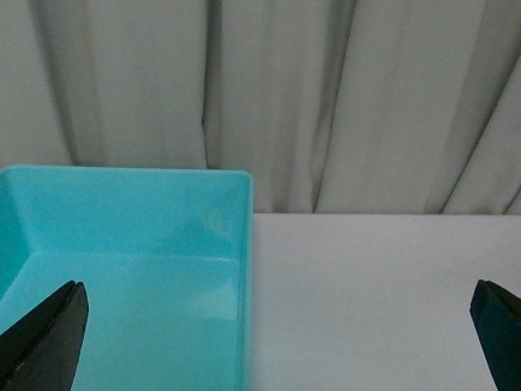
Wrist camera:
how far forward along the approach axis is the turquoise bin at pixel (25, 250) relative to the finger tips 30.9 centimetres
Before grasping the turquoise bin at pixel (25, 250), should you move the gripper right? Answer yes or no. no
